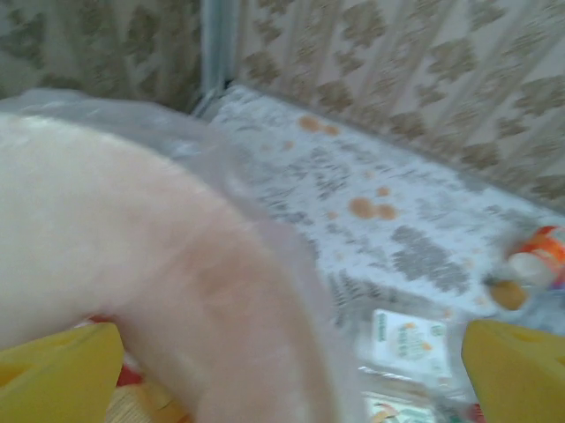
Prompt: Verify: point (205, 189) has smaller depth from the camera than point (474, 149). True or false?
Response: true

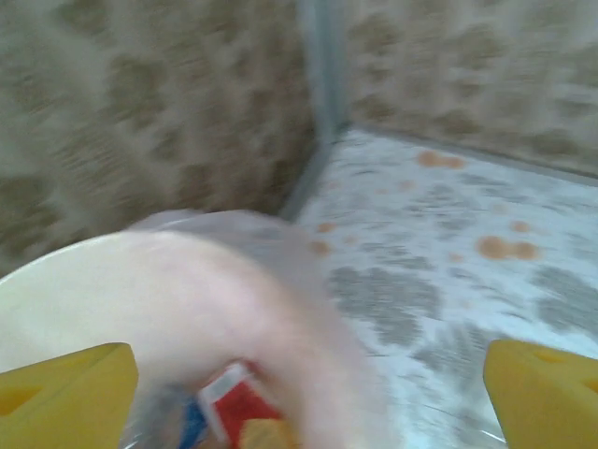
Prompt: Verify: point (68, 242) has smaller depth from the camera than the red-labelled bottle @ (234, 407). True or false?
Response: true

